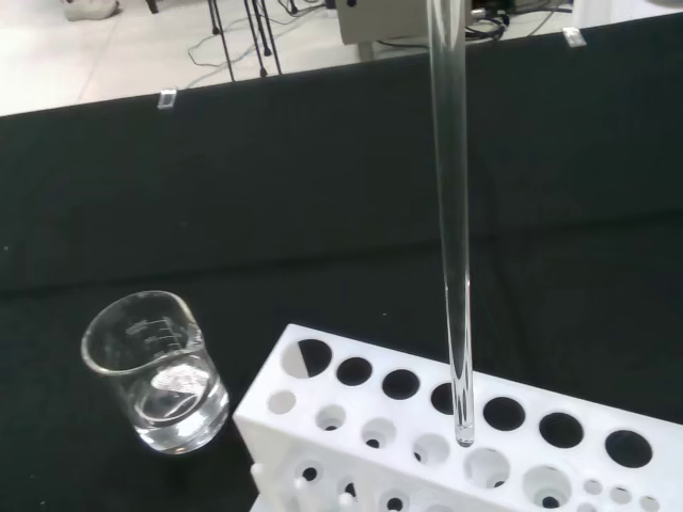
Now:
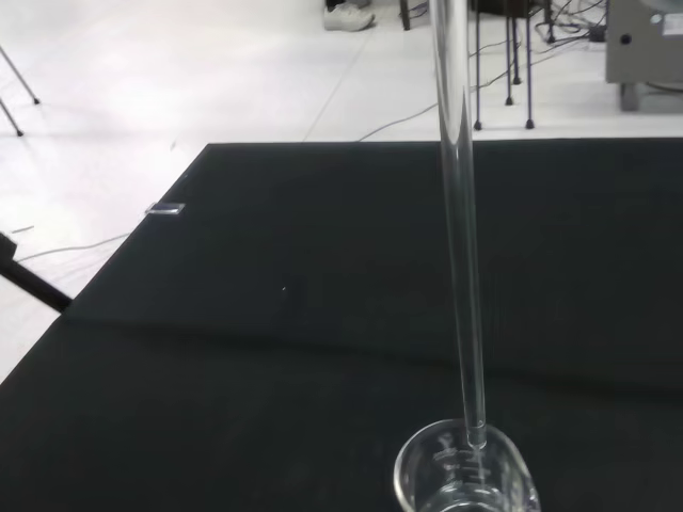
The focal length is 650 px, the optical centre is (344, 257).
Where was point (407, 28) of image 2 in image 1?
[154, 11]
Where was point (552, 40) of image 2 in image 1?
[294, 10]
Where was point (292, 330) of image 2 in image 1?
[18, 280]
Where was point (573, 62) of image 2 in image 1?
[315, 30]
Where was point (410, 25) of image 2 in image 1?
[157, 8]
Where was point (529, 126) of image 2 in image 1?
hidden
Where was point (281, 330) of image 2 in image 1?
[6, 283]
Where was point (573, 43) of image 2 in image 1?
[314, 12]
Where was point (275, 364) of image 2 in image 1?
[3, 313]
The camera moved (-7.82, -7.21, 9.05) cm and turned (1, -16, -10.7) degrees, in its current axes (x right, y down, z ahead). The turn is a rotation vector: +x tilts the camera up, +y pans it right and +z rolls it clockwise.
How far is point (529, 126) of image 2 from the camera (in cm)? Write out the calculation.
Same point in image 1: hidden, so can't triangulate
Estimated depth ≈ 211.1 cm
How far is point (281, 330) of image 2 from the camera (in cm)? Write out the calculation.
Same point in image 1: (6, 283)
Lens distortion: small
Corrected for the turn = (6, 283) rotated by (-1, 16, 10.7) degrees = (211, 250)
Shift in y = 250 - 330 = -80 px
Pixels from centre = 250 - 257 = -7 px
Depth = (focal length · move down - pixels from centre · move ahead) / shift = (650 · (-7.21) - (-7) · 9.05) / (-80) = (-4686.5 - (-63.35)) / (-80) = -4623.15 / (-80) = 57.8 cm
